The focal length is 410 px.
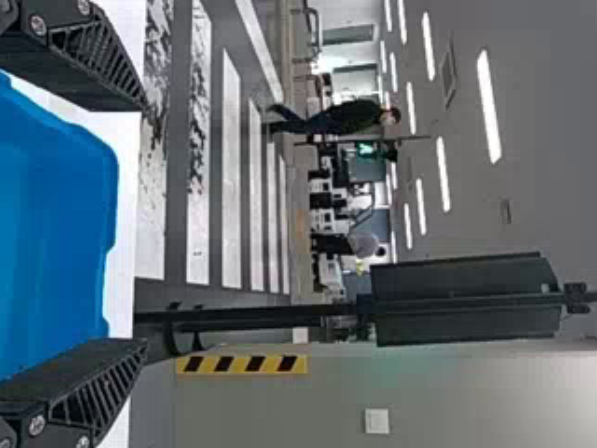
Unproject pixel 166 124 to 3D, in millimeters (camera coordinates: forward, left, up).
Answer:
(2504, 818, 621)

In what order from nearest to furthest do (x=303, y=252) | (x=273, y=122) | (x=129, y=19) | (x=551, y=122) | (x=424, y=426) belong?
(x=129, y=19), (x=424, y=426), (x=551, y=122), (x=273, y=122), (x=303, y=252)

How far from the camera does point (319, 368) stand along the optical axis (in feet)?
7.464

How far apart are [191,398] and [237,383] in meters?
0.289

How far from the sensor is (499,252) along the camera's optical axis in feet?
14.592

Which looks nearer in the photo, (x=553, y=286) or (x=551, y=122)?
(x=553, y=286)

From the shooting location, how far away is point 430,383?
2.178 metres

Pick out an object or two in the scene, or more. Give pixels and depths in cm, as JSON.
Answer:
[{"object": "bare blue bin", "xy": [43, 224], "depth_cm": 44.8}]

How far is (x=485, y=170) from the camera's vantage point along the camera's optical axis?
4755 millimetres

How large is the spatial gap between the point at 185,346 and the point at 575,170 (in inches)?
115.24

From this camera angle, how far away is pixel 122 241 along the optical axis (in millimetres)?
625

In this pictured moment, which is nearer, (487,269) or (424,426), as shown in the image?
(487,269)

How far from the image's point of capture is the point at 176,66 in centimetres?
268.3

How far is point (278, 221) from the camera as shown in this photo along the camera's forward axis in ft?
19.782

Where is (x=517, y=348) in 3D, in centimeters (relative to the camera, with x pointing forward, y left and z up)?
(232.3, -125.7, -71.3)

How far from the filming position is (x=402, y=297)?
161.1cm

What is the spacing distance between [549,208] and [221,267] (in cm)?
273.6

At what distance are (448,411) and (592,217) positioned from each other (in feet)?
5.476
